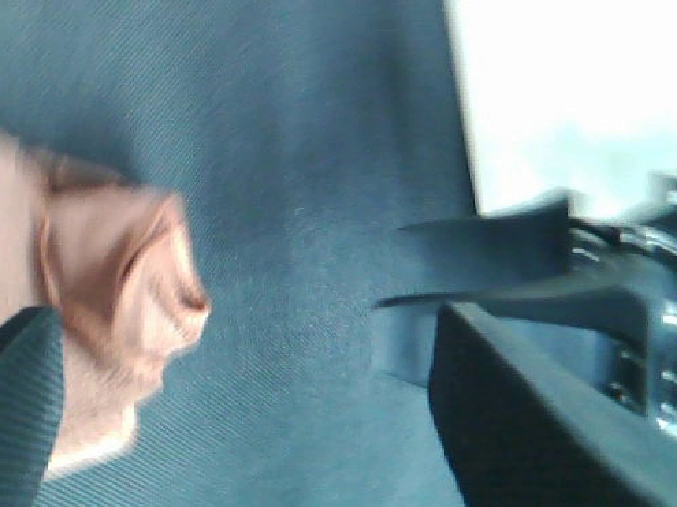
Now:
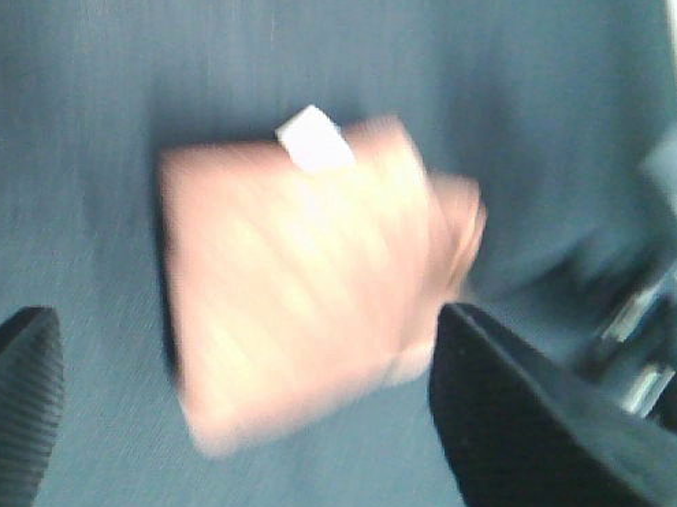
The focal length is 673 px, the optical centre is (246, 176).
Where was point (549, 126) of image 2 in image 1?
[291, 185]
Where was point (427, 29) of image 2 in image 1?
[131, 64]
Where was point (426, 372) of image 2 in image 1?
[126, 506]
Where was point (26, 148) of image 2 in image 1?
out of view
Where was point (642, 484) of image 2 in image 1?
on the gripper
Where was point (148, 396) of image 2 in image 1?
out of view
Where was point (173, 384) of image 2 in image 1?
out of view
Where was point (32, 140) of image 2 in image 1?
out of view
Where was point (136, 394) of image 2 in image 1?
out of view
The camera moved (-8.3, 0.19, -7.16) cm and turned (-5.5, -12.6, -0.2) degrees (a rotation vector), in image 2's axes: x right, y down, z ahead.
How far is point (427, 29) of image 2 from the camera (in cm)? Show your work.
In image 1: (131, 64)
Lens distortion: small
Corrected for the turn = (131, 64) rotated by (5.5, 12.6, 0.2) degrees = (280, -2)
Disparity in x = 280 − 427 = -147 px
Pixels from centre = 280 − 246 = 34 px
Depth = (focal length × move right − pixels from centre × move ahead) / disparity = (673 × (-8.3) − 34 × (-7.16)) / (-147) = (-5585.9 − (-243.44)) / (-147) = -5342.46 / (-147) = 36.3 cm
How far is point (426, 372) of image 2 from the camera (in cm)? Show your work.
In image 1: (126, 506)
Lens distortion: small
Corrected for the turn = (126, 506) rotated by (5.5, 12.6, 0.2) degrees = (276, 425)
Disparity in x = 276 − 426 = -150 px
Pixels from centre = 276 − 246 = 30 px
Depth = (focal length × move right − pixels from centre × move ahead) / disparity = (673 × (-8.3) − 30 × (-7.16)) / (-150) = (-5585.9 − (-214.8)) / (-150) = -5371.1 / (-150) = 35.8 cm
